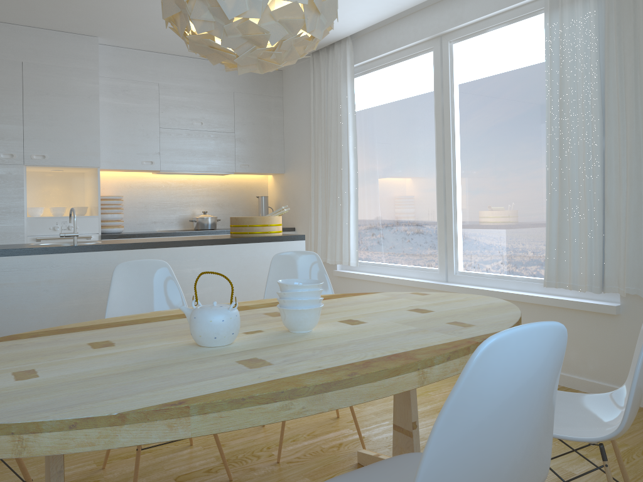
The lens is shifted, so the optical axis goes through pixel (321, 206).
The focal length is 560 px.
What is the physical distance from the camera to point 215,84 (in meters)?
5.75

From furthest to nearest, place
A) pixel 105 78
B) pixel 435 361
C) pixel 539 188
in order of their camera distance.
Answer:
1. pixel 105 78
2. pixel 539 188
3. pixel 435 361

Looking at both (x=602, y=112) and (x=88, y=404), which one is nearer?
(x=88, y=404)

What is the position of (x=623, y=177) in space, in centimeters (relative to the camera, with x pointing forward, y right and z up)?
(304, 166, 16)

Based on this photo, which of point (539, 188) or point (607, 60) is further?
point (539, 188)

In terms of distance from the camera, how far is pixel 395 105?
4810mm

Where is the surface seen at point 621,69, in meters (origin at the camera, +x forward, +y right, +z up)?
(3.06, 1.65, 0.75)

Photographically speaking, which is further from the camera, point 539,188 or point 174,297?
point 539,188

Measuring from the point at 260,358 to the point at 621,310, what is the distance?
2.51 metres

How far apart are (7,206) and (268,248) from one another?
2307 mm

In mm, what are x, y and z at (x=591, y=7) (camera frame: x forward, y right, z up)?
(3187, 1546, 1140)

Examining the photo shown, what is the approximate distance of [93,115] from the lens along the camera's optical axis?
16.0ft

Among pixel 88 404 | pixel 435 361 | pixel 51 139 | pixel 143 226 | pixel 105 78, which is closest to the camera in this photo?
pixel 88 404

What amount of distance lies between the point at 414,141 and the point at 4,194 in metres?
3.36

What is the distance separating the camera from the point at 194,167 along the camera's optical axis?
221 inches

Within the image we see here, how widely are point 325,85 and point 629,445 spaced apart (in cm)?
390

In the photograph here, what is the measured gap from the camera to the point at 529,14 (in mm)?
3698

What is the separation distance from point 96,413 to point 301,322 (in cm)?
76

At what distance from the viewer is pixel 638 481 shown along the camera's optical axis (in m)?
2.23

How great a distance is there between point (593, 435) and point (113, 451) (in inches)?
82.9

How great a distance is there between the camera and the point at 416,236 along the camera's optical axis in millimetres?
4626

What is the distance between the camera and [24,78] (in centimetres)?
458

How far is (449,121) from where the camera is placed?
4.27 metres
